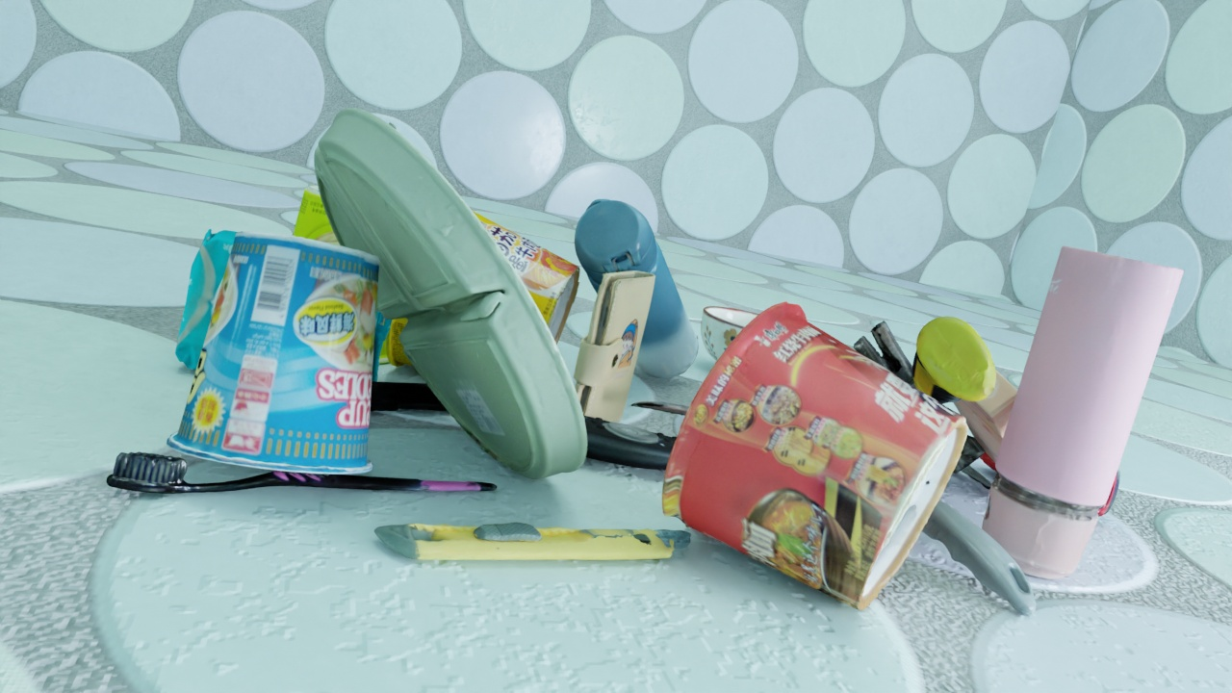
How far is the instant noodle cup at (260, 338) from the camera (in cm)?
44.4
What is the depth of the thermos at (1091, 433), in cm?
54.7
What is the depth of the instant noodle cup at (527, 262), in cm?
67.9
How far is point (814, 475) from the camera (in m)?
0.403
